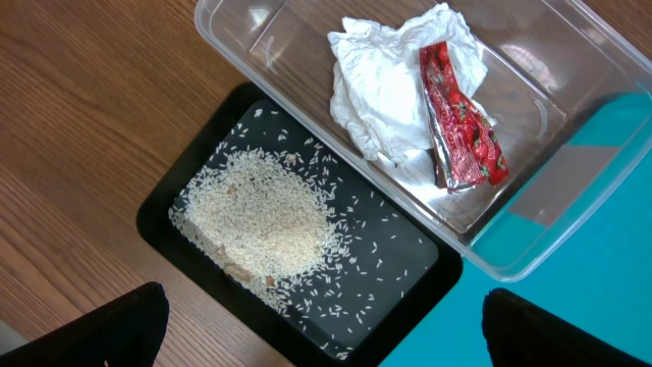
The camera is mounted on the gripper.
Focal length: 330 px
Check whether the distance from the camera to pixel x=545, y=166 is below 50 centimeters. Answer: yes
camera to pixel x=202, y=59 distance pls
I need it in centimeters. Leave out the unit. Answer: 33.8
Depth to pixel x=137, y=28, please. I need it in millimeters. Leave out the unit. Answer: 339
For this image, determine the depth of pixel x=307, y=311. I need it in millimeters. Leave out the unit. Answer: 355
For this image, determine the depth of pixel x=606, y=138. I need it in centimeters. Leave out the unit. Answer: 27.0
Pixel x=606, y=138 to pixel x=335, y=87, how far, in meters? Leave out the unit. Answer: 0.234
